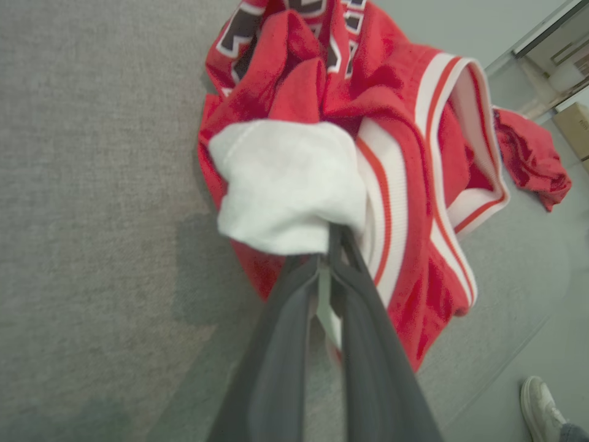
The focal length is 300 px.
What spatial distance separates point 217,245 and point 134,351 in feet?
0.157

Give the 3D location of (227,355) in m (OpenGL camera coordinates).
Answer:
(-0.026, -0.053, -0.120)

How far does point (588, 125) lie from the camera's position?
8.362ft

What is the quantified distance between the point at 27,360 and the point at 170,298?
43 millimetres

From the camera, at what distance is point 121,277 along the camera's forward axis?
11.0 cm

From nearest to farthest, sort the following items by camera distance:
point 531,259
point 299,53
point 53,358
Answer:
point 53,358 → point 299,53 → point 531,259

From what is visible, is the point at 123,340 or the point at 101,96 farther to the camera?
the point at 101,96

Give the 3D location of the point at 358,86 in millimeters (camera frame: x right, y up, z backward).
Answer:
(26, 55, -119)

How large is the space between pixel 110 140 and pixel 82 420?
9.8 cm

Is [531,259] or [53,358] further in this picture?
[531,259]

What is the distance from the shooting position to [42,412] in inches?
3.51

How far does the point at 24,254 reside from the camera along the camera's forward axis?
0.323 feet

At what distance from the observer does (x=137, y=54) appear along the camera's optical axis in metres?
0.144

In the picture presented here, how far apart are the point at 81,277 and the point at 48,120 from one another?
62 millimetres

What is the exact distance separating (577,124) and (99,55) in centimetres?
387.2

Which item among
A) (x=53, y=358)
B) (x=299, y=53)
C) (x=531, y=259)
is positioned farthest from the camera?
(x=531, y=259)

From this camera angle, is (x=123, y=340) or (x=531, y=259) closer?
(x=123, y=340)

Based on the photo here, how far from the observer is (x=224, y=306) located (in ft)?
0.409

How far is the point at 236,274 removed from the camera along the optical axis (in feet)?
0.431

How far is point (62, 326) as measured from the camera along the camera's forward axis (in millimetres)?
97

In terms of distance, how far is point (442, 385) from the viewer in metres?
0.184

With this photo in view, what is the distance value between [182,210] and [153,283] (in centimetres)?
3.1

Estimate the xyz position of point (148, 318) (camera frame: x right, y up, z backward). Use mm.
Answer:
(-52, -35, -110)
